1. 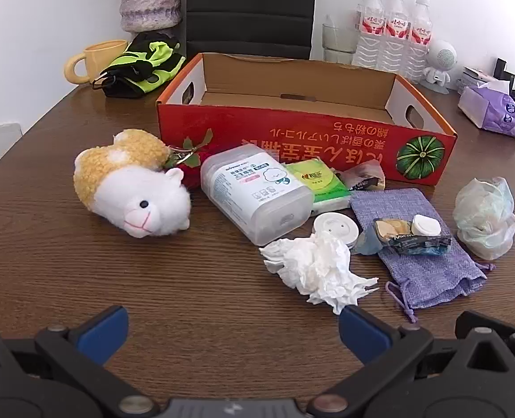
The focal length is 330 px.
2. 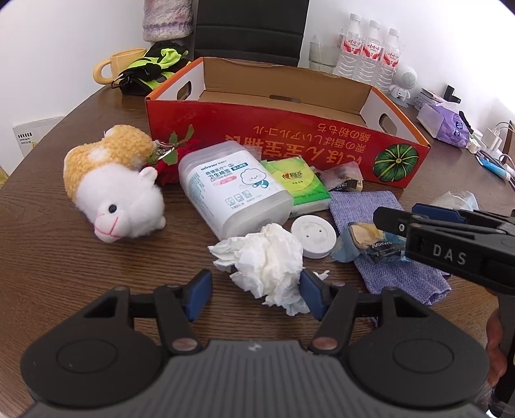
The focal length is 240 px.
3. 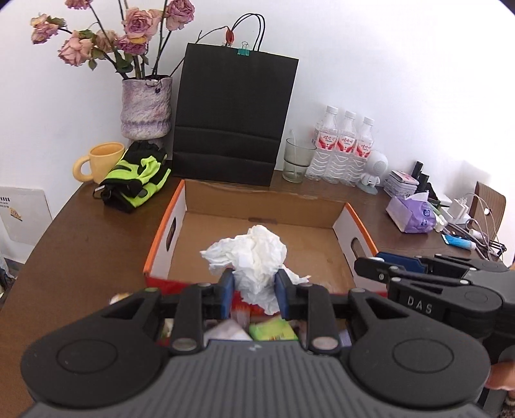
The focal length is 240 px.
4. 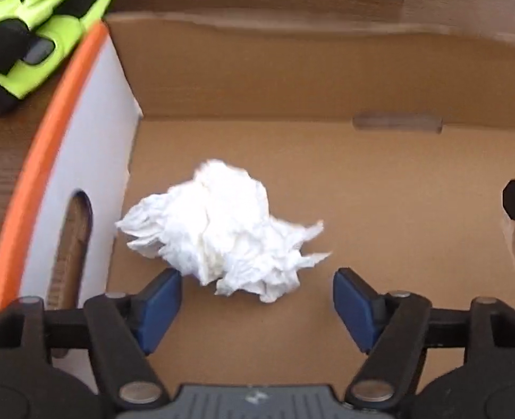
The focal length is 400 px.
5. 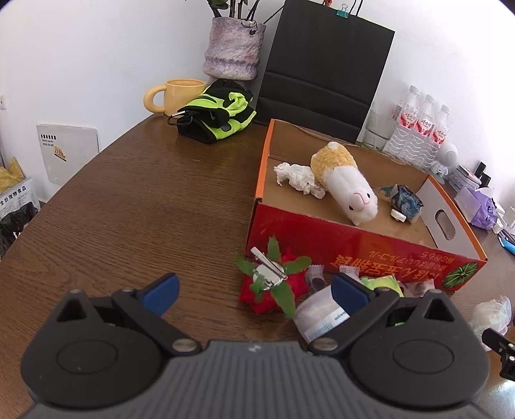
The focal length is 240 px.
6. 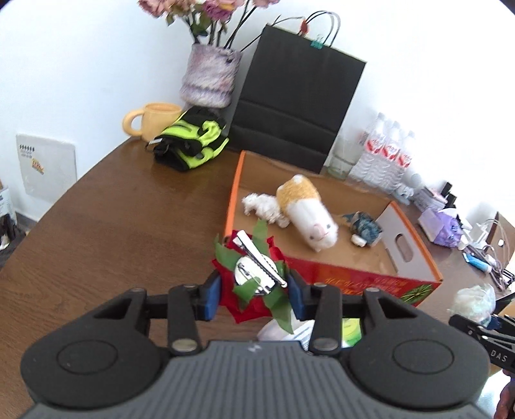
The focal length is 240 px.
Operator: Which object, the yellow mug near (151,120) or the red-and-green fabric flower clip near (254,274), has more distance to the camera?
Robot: The yellow mug
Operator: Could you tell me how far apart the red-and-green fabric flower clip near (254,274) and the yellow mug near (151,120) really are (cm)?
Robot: 47.6cm
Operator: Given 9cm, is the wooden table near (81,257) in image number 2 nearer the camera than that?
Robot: No
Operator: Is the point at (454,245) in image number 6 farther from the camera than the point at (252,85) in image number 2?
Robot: Yes
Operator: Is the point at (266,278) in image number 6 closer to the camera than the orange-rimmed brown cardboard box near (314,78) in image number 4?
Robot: Yes
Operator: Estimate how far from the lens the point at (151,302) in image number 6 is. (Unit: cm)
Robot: 9.1cm
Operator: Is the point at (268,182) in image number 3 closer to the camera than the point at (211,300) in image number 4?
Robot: No
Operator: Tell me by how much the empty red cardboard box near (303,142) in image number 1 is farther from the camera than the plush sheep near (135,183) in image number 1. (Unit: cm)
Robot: 7.2cm
